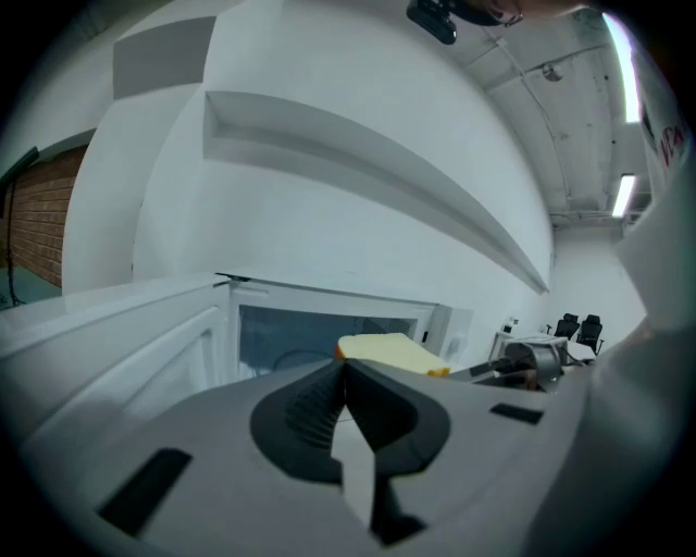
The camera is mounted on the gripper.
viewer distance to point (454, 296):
841 millimeters
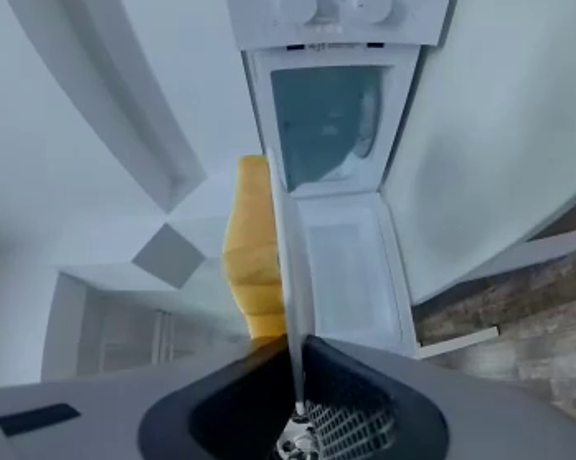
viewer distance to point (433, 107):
295 millimeters
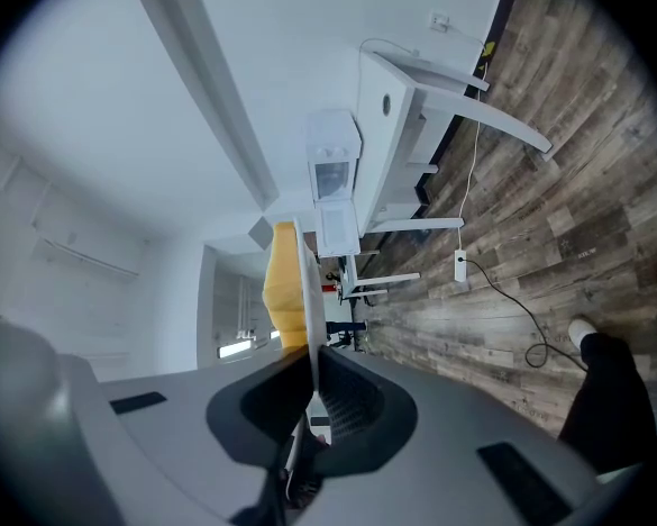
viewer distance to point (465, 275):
1040 millimeters
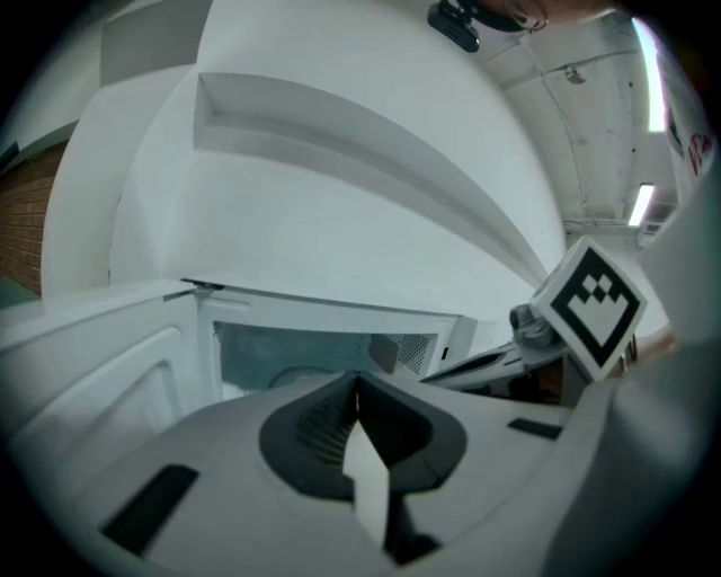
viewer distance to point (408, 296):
645 millimeters
